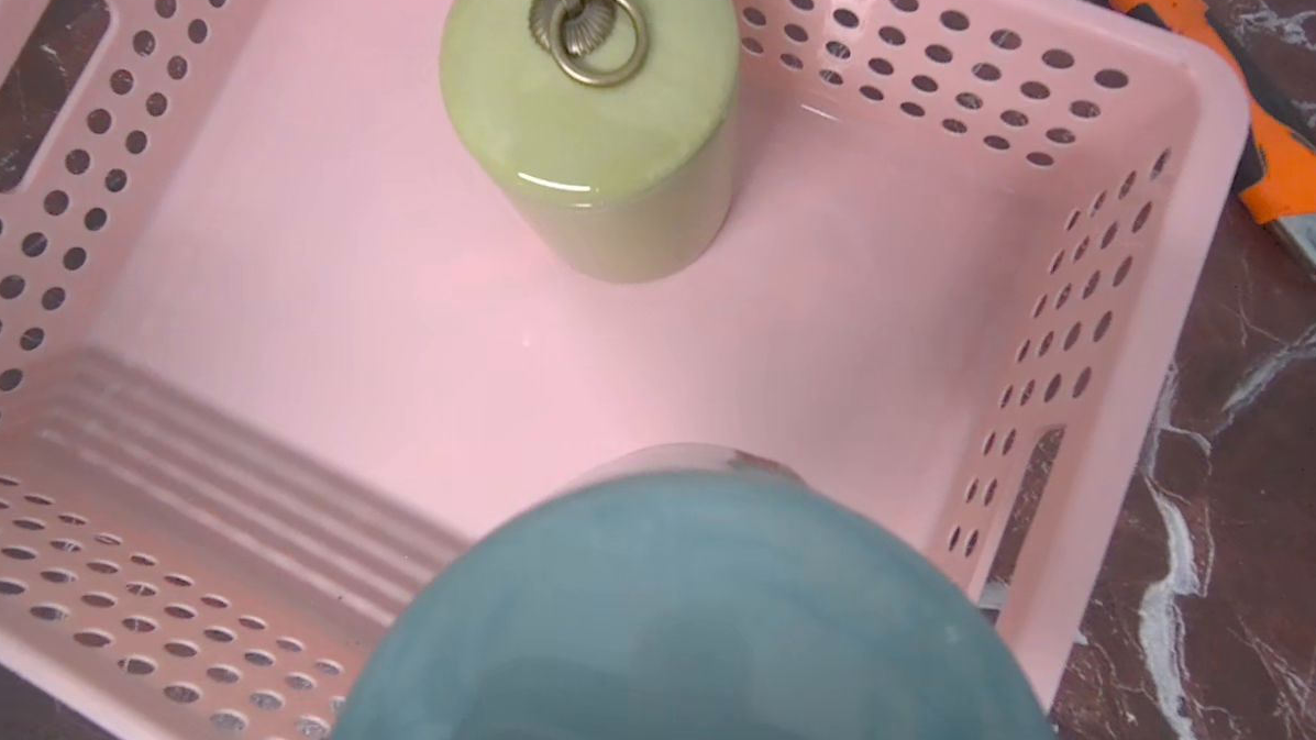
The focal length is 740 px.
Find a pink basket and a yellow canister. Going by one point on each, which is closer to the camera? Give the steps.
Pink basket: at (159, 377), depth ≈ 27.9 cm
Yellow canister: at (592, 52), depth ≈ 18.2 cm
Depths: 18.2 < 27.9
Closer to the camera: yellow canister
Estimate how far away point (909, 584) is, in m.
0.074
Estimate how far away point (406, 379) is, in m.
0.272
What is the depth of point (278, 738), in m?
0.195
